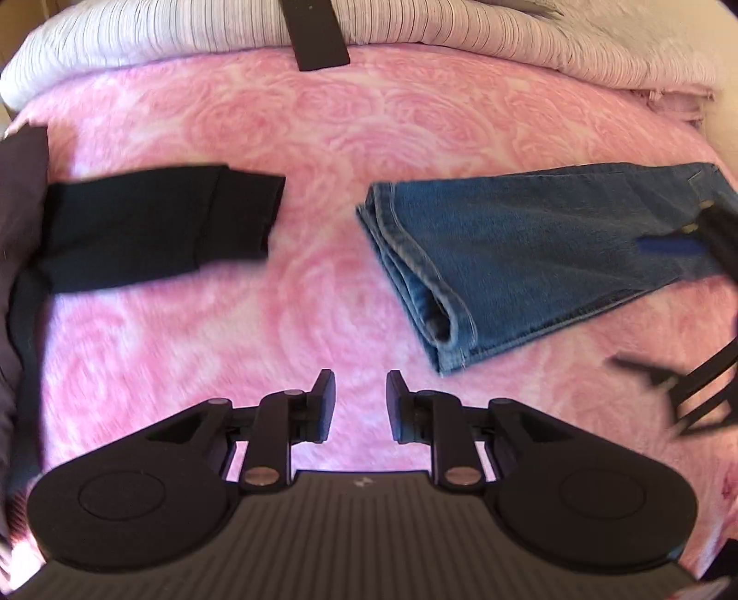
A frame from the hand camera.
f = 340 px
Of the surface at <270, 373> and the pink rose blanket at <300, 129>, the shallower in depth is the surface at <270, 373>.
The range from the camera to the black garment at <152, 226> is 22 centimeters.
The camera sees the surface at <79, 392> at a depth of 18 centimeters.
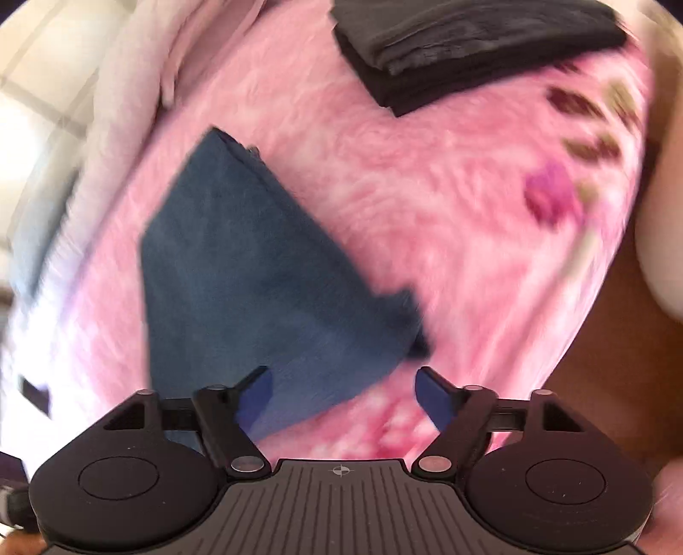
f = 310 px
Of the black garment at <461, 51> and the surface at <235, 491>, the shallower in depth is the surface at <235, 491>.
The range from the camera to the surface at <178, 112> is 56 centimeters.
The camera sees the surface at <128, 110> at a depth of 52 centimeters.
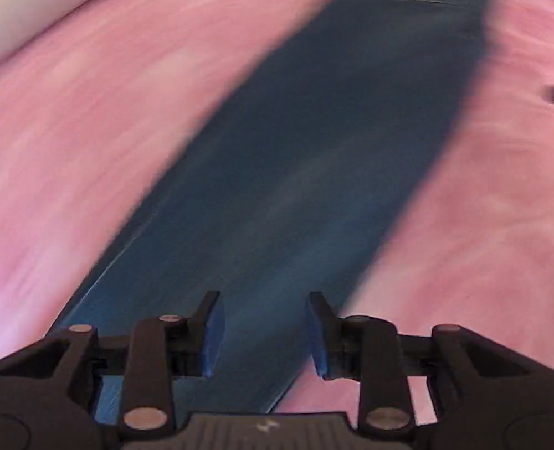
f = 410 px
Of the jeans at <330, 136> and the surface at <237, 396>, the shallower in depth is the surface at <237, 396>.
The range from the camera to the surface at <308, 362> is 26 centimeters.
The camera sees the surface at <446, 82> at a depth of 37 centimeters.
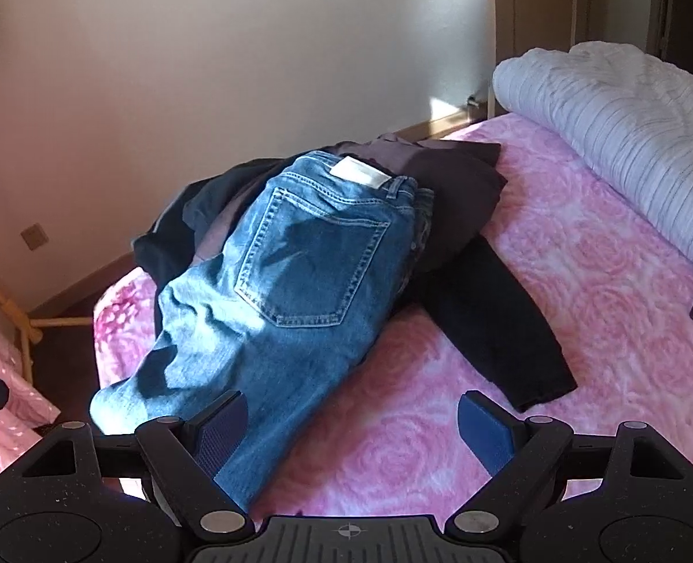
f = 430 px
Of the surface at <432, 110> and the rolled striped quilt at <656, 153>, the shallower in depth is the rolled striped quilt at <656, 153>.
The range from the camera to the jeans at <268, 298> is 43 centimeters.
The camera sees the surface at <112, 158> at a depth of 101 centimeters.
